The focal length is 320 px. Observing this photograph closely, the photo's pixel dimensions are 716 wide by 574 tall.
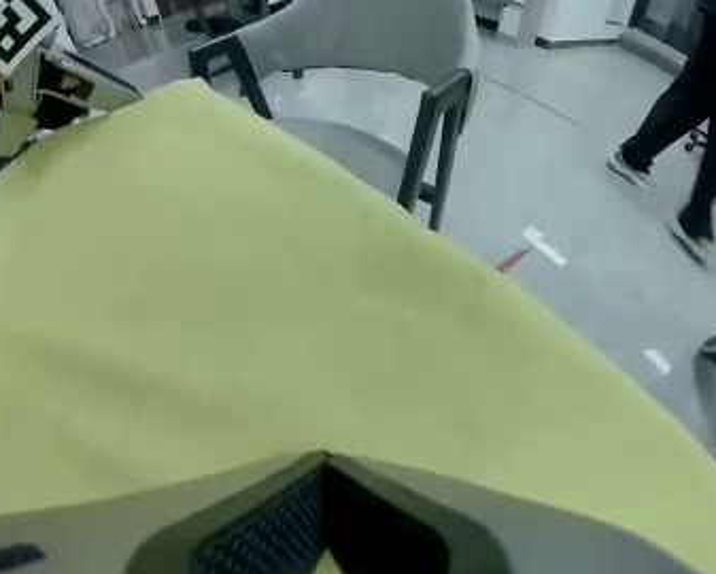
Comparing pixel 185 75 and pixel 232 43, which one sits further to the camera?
pixel 185 75

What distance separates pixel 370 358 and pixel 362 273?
40 millimetres

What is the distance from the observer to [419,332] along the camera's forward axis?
0.132 meters

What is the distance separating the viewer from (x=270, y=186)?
183 millimetres

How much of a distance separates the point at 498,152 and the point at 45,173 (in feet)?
5.084

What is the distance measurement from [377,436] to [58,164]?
1.065 feet

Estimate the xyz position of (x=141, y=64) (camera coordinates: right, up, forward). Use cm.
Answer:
(-135.0, 145.1, 155.5)

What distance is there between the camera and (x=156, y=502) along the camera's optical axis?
0.214ft

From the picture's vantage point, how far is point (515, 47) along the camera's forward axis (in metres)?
2.325

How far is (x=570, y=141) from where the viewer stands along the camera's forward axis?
1450 millimetres

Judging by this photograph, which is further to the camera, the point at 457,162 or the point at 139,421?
the point at 457,162

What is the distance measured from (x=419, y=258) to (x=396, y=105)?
5.646 ft

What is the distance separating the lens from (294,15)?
53.6 cm

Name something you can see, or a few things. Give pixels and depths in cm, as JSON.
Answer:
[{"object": "tablecloth", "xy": [202, 292], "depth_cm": 14.1}]

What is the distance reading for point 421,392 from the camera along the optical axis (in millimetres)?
125

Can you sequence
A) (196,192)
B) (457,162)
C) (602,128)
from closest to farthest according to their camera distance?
(196,192) → (457,162) → (602,128)

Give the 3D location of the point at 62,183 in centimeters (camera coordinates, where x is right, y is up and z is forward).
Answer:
(-23.1, 8.5, 18.8)

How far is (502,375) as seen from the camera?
12.2cm
